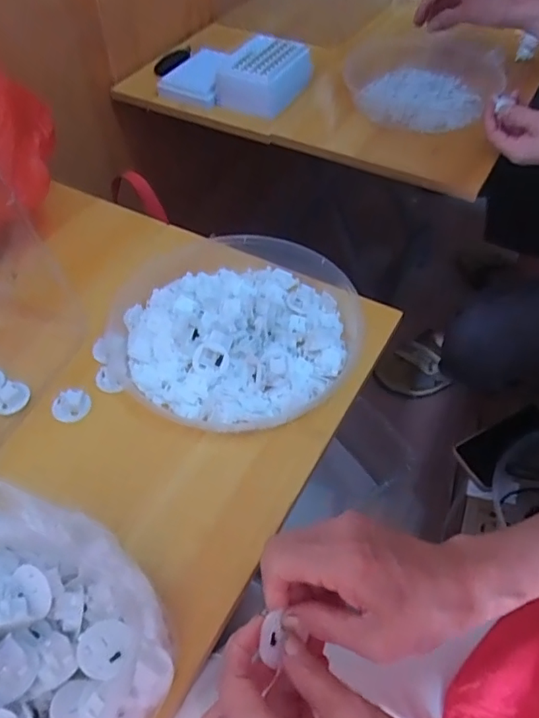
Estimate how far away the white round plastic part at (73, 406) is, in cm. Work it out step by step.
Opposite edges: (51, 405), (91, 405)
True span ≈ 3.6 cm
Span in pixels = 91 - 51 = 40 px
Focal length ≈ 530 px
Distance from the camera = focal length · true span / span in pixels = 530 · 3.6 / 40 = 47.7 cm
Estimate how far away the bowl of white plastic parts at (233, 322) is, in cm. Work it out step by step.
Opposite edges: (104, 333), (362, 333)
True span ≈ 25.2 cm
Span in pixels = 362 - 104 = 258 px
Distance from the camera = focal length · true span / span in pixels = 530 · 25.2 / 258 = 51.8 cm
